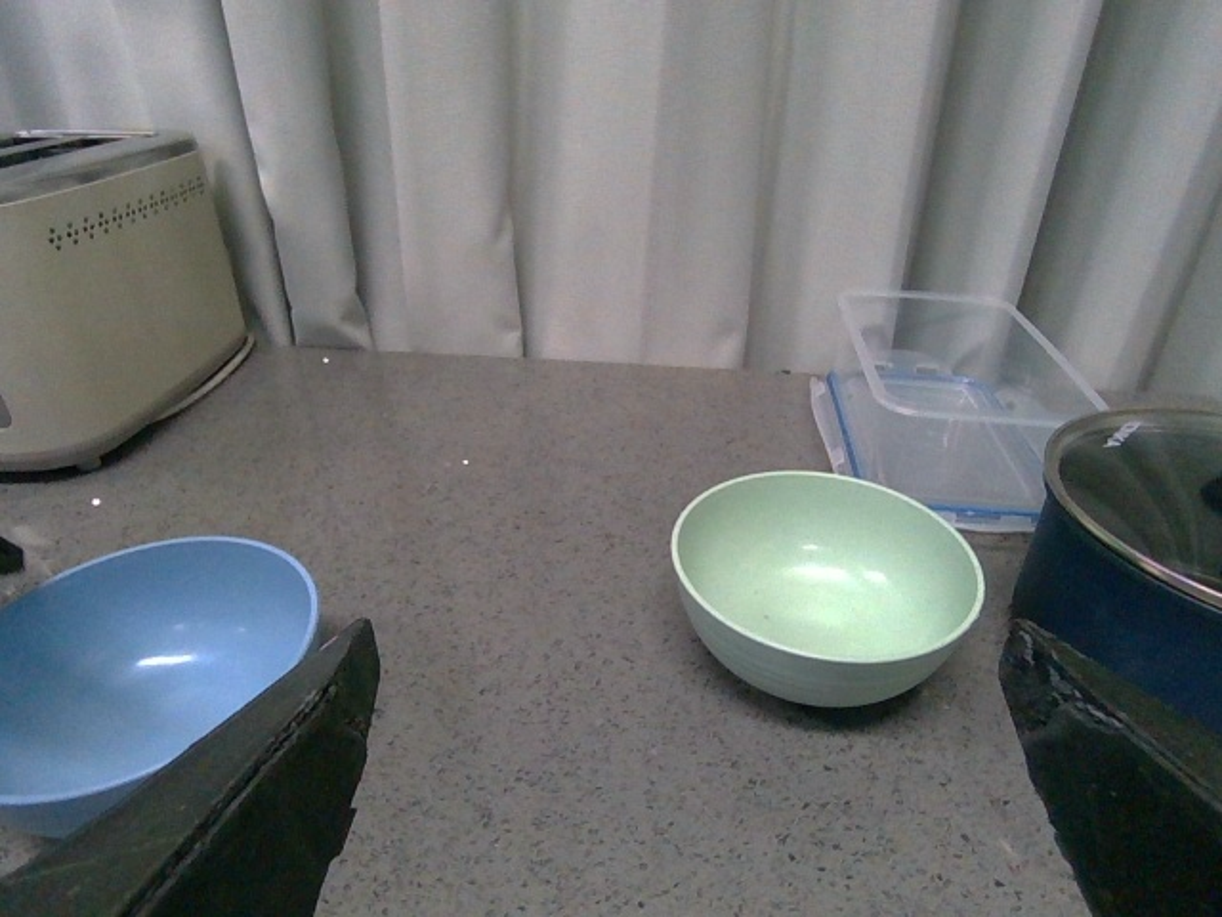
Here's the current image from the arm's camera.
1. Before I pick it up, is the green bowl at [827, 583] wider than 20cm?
No.
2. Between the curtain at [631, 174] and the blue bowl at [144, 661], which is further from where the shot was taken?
The curtain.
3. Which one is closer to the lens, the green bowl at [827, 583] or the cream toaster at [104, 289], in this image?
The green bowl.
